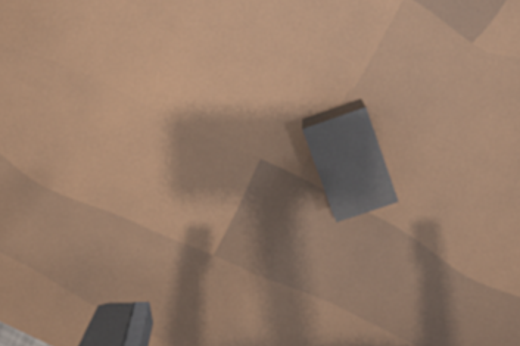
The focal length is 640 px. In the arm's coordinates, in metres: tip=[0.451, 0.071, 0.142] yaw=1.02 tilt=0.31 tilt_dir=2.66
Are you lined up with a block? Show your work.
Block: at (349, 161)
Spot straight below the gripper: (326, 146)
Gap right in the picture ≈ 0.008 m
Gap up in the picture ≈ -0.005 m
Picture right, in the arm's axes = (cos(yaw), sin(yaw)) = (cos(1.02), sin(1.02)) = (0.523, 0.852)
Picture up, in the arm's axes = (-sin(yaw), cos(yaw)) = (-0.852, 0.523)
Move = gap right · picture right + gap up · picture up = 0.008 · (0.523, 0.852) + (-0.005) · (-0.852, 0.523) = (0.008, 0.004) m
New position = tip + move = (0.451, 0.071) + (0.008, 0.004) = (0.459, 0.075) m
Distance to move = √(0.008² + 0.004²) = 0.009 m
Lined up (within 0.02 m)? 0.009 < 0.02, so yes
